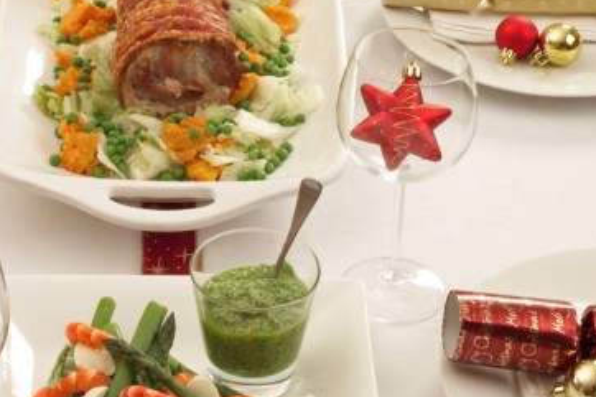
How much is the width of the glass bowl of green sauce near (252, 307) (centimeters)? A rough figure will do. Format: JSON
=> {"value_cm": 7}
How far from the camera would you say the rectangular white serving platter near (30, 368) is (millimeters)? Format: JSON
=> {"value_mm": 1629}
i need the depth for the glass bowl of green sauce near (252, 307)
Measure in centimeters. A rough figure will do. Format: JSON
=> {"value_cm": 161}
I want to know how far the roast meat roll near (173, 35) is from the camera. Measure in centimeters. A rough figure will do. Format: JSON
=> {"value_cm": 184}
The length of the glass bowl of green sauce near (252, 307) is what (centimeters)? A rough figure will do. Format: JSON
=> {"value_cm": 11}
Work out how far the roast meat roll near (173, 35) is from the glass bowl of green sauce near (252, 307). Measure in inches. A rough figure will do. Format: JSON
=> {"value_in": 12}
